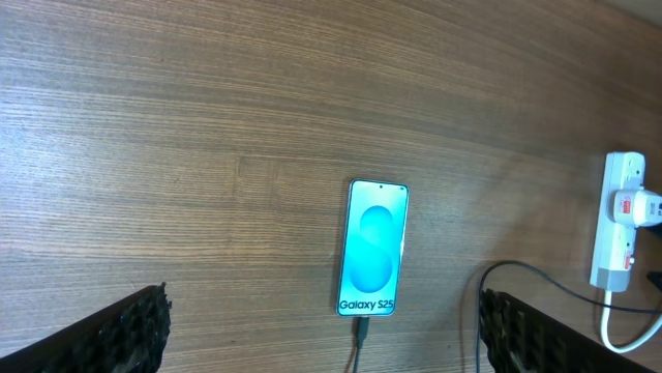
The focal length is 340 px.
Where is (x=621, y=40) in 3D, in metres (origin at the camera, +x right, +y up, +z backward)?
(0.443, 0.224, -0.507)

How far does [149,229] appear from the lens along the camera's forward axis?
11.60 inches

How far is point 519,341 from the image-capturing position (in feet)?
0.267

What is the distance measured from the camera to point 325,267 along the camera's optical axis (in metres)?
0.354

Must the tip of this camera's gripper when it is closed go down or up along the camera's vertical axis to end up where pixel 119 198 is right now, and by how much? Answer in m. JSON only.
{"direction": "up", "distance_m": 0.025}

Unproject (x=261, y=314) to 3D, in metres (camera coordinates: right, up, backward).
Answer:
(-0.070, -0.126, -0.332)

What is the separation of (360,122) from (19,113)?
29.4 cm

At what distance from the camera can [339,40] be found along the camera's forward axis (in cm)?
35.0

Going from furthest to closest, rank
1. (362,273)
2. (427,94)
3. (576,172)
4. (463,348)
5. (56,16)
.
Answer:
1. (576,172)
2. (463,348)
3. (427,94)
4. (362,273)
5. (56,16)

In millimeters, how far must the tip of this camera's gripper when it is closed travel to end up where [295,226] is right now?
248

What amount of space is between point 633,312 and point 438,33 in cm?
55.9

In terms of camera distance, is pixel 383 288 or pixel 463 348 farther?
pixel 463 348

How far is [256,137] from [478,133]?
27.4cm

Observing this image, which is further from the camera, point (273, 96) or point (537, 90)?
point (537, 90)

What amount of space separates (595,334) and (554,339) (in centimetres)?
60.8

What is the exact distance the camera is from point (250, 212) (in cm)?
32.5

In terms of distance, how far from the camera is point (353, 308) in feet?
1.175

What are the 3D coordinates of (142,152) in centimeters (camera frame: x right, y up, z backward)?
(-16.5, 3.0, -29.1)

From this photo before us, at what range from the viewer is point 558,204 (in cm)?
47.4

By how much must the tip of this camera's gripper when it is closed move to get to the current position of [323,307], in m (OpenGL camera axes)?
(-0.008, -0.093, -0.260)

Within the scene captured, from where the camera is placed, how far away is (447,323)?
414 millimetres

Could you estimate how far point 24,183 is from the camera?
26.3cm

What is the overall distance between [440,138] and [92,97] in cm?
35.0

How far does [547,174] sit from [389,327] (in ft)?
1.004

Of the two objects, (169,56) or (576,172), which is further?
(576,172)

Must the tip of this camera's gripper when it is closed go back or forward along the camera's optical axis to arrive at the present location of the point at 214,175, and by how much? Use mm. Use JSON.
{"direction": "forward", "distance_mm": 217}

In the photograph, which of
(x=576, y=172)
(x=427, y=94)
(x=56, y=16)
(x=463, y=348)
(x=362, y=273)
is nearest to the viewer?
(x=56, y=16)
